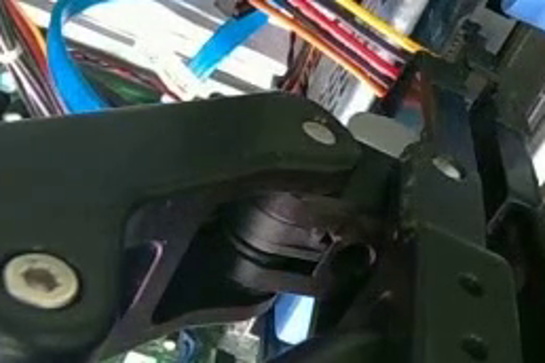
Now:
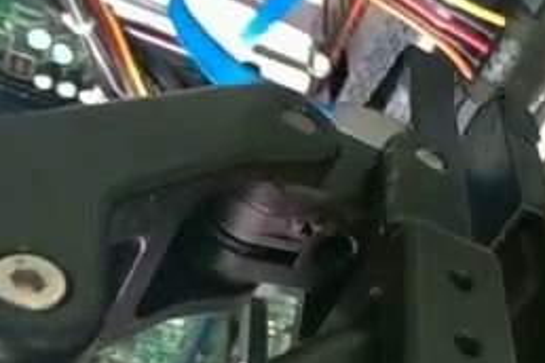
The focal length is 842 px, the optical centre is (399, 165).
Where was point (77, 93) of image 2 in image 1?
hidden
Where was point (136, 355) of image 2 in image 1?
out of view
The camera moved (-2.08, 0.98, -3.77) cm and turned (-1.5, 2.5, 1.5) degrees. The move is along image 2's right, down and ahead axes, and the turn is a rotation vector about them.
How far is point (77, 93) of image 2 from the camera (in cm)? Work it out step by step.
In image 1: hidden, so can't triangulate
Estimated depth ≈ 33.9 cm
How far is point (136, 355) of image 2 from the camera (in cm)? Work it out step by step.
In image 1: out of view, so can't triangulate
Estimated depth ≈ 43.0 cm
